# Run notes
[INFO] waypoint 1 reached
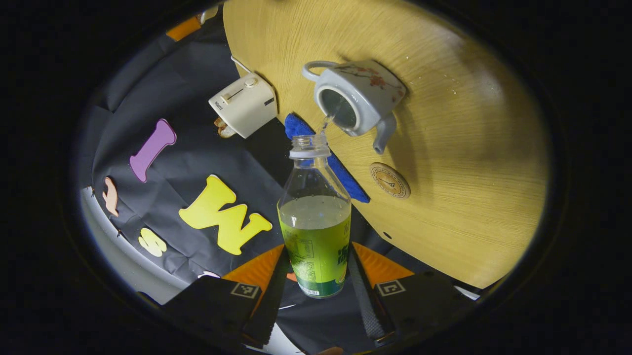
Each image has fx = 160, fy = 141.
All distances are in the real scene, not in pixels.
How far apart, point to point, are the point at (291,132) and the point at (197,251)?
~782 millimeters
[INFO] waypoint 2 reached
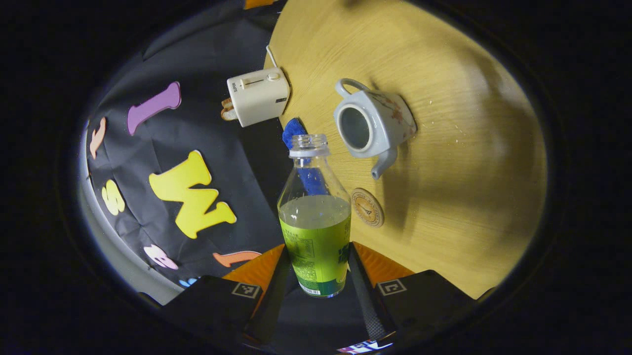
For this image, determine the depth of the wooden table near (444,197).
~127 millimeters
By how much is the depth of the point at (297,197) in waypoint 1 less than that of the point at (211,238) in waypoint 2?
442 millimeters
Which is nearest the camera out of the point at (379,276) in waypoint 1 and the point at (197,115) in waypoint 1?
the point at (379,276) in waypoint 1
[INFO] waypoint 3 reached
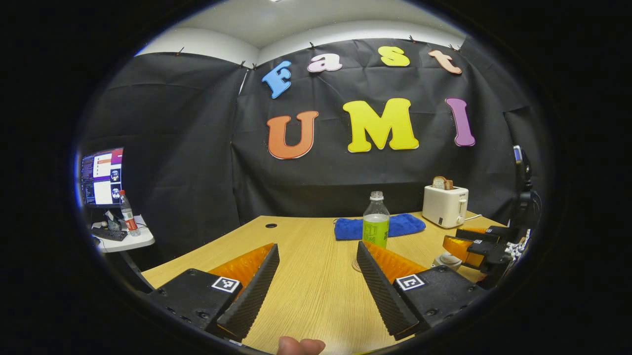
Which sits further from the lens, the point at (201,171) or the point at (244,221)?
the point at (244,221)
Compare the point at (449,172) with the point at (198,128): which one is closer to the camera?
the point at (449,172)
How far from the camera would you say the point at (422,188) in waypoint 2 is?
~152 millimeters
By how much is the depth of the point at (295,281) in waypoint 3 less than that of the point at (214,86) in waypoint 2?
142 millimeters
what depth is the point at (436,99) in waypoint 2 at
~88 millimeters
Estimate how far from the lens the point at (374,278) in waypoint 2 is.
~77 millimeters
